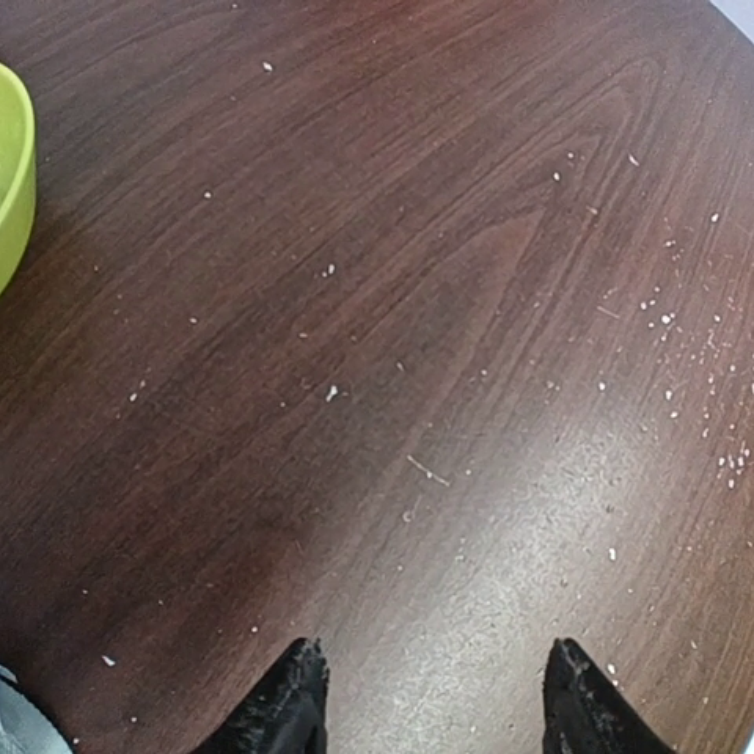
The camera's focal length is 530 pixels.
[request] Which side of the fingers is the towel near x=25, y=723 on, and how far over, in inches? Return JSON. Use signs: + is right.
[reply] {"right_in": -5.1}
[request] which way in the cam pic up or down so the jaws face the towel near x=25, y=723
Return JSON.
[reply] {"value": "down"}
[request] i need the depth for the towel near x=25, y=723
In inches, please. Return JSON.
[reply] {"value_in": 4.4}
